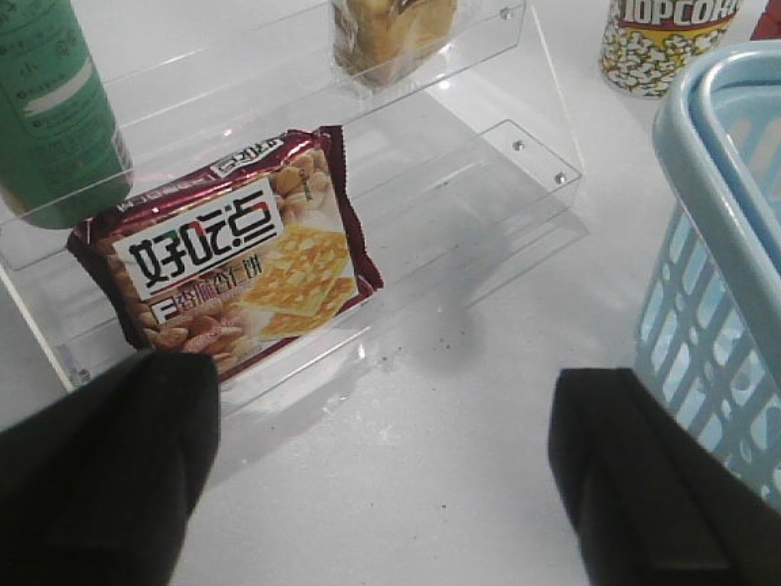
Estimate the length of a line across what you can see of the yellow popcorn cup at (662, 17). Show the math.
Physical size ~ 8.9 cm
Edge pixels: (610, 7), (724, 31)
Size in the image = sqrt((724 - 610)**2 + (31 - 7)**2) = 116 px
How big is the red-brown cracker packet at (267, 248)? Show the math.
Physical size ~ 13.6 cm
Edge pixels: (118, 315), (352, 211)
Size in the image = sqrt((352 - 118)**2 + (315 - 211)**2) = 256 px
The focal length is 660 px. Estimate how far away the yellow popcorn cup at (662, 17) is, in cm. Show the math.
Distance from the camera = focal length * physical size / size in the image = 660 * 8.9 / 116 = 50.6 cm
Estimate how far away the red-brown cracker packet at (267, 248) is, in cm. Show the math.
Distance from the camera = focal length * physical size / size in the image = 660 * 13.6 / 256 = 35.1 cm
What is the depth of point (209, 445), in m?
0.109
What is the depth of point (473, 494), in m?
0.361
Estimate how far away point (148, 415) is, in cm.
9.3
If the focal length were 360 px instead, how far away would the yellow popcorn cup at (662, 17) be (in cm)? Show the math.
Distance from the camera = focal length * physical size / size in the image = 360 * 8.9 / 116 = 27.6 cm
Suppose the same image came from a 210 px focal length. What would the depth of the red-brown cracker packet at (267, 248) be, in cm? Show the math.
Distance from the camera = focal length * physical size / size in the image = 210 * 13.6 / 256 = 11.2 cm
